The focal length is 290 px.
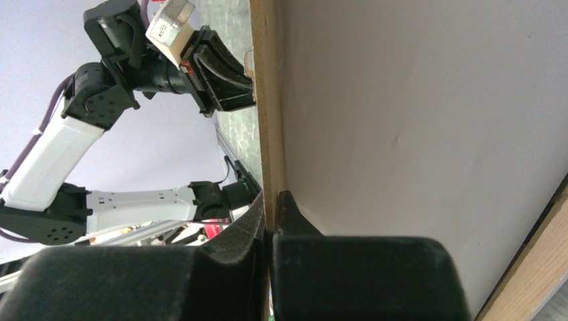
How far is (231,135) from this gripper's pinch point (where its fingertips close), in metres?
0.64

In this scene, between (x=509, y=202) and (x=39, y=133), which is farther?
(x=39, y=133)

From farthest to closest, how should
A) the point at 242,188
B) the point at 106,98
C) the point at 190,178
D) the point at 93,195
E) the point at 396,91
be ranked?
the point at 190,178 → the point at 242,188 → the point at 93,195 → the point at 106,98 → the point at 396,91

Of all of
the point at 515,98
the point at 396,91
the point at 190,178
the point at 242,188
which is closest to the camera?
the point at 515,98

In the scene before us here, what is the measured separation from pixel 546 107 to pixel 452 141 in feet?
0.17

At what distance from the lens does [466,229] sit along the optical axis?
19.5 cm

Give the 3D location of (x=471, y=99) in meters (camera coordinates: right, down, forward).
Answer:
(0.104, -0.034, 0.165)

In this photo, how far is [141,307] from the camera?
29mm

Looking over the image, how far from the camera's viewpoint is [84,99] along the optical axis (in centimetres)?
37.7

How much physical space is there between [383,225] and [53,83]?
77.9 cm

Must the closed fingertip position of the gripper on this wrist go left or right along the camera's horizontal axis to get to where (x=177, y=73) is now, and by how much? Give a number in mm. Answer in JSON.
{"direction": "left", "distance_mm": 141}

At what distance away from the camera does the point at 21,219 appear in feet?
1.44

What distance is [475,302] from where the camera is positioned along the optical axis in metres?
0.20

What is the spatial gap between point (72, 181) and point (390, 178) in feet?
2.87

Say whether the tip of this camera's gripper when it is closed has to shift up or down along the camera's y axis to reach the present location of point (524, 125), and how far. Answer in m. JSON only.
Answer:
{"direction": "up", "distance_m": 0.036}

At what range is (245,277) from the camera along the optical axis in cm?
4.8

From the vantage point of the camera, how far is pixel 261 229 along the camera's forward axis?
9.3 cm

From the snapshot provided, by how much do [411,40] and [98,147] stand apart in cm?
84.0

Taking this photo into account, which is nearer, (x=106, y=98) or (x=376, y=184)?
(x=376, y=184)

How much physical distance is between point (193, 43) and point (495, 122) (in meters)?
0.32

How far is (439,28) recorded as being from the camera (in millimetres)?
169

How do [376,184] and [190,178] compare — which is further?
[190,178]

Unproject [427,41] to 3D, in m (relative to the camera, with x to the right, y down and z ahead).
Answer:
(0.085, -0.073, 0.178)

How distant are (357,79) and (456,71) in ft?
0.29

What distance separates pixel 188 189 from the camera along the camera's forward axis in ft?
2.10

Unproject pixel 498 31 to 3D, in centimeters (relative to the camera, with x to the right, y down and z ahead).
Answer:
(10.3, -6.3, 14.2)

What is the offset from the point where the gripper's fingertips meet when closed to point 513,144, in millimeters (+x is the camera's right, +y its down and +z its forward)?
(125, -27, 4)
